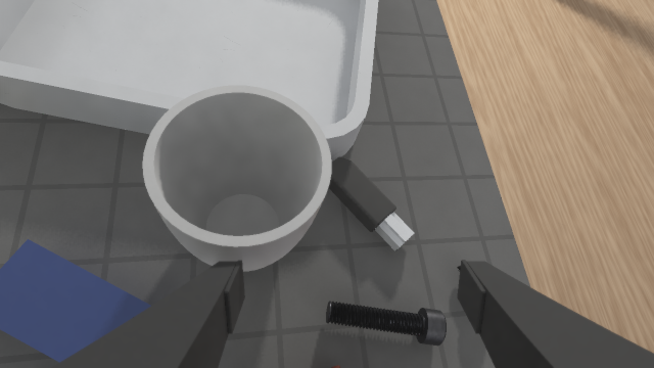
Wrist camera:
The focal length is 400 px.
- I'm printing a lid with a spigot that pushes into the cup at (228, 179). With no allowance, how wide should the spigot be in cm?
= 5.5
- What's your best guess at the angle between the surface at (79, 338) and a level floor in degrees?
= 0
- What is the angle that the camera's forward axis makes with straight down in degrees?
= 28
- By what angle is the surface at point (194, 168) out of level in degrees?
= 81
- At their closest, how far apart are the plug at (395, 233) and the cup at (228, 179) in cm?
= 2.4
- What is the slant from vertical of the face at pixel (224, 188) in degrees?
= 20
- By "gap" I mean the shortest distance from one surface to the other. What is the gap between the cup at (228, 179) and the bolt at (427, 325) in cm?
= 2.9
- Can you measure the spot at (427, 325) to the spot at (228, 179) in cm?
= 11.3
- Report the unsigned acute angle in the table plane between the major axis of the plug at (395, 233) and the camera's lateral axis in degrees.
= 47
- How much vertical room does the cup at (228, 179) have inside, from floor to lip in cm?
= 6.7
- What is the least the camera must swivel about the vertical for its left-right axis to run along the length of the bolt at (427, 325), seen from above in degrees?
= 6
